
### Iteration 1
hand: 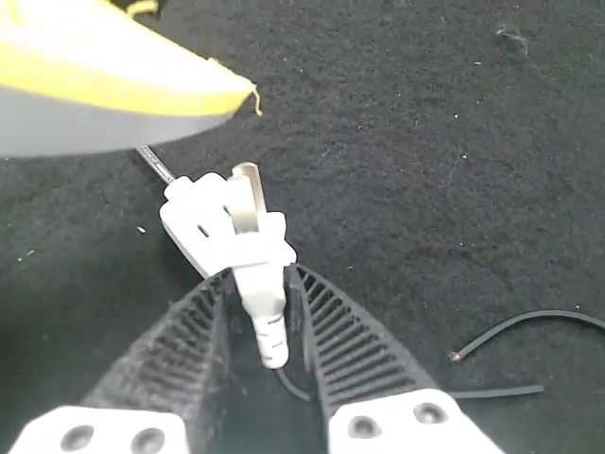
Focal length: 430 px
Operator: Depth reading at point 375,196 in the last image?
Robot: 19.4 centimetres

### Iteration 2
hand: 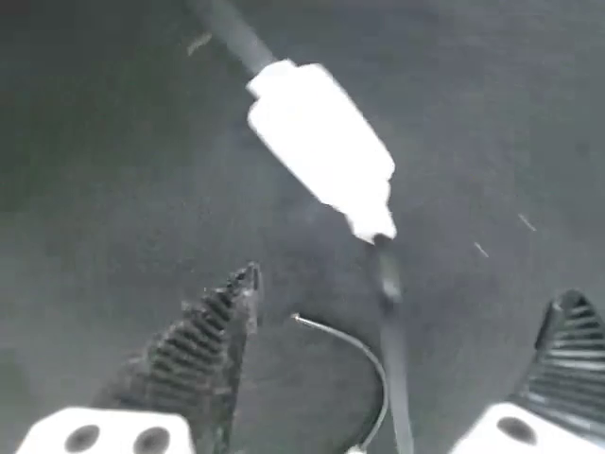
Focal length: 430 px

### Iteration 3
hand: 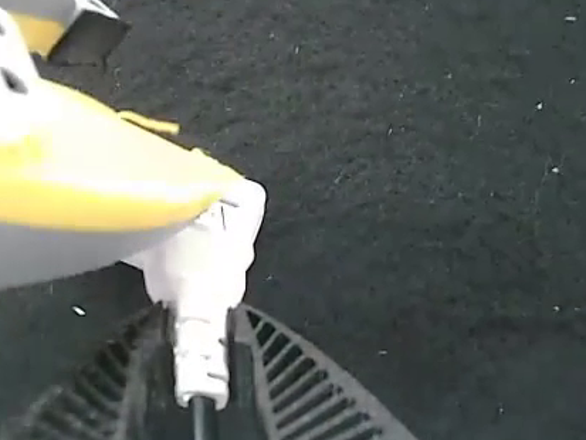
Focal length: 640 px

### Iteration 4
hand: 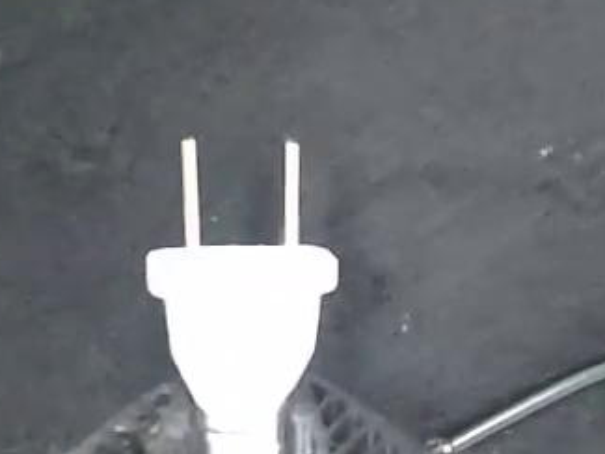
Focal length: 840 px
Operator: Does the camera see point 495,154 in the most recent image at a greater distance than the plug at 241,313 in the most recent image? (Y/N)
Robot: Y
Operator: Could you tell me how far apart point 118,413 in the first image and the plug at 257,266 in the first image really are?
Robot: 4.7 centimetres
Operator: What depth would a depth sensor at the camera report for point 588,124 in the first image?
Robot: 23.0 centimetres
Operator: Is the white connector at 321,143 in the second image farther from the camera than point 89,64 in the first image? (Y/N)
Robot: Y
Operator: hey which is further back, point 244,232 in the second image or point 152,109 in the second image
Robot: Point 244,232 in the second image
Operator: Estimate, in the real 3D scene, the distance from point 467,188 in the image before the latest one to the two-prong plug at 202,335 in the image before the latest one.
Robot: 11.4 centimetres
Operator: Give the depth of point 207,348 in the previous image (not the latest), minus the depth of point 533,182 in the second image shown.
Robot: -6.8 centimetres
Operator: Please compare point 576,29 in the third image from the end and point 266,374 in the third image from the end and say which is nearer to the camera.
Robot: Point 576,29 in the third image from the end
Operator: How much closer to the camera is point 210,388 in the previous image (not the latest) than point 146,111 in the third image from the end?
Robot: 5.5 centimetres
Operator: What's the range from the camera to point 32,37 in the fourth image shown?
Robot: 12.4 centimetres
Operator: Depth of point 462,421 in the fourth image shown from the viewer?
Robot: 13.9 centimetres
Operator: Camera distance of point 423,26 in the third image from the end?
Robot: 15.9 centimetres
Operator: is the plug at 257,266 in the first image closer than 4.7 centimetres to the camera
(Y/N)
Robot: N
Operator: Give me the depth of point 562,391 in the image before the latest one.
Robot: 18.7 centimetres
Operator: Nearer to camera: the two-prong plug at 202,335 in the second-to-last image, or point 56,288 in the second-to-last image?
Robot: The two-prong plug at 202,335 in the second-to-last image
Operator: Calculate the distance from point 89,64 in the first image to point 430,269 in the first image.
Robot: 15.9 centimetres
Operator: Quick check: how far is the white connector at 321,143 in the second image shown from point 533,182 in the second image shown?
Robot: 9.5 centimetres
